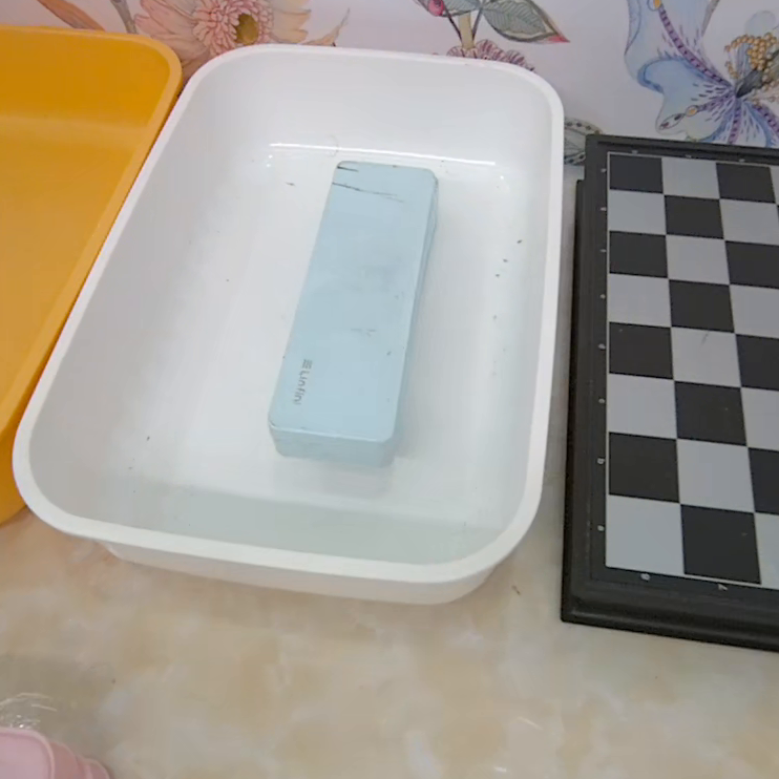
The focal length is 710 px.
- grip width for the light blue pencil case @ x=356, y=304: 0.06 meters
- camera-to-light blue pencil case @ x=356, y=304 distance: 0.39 meters
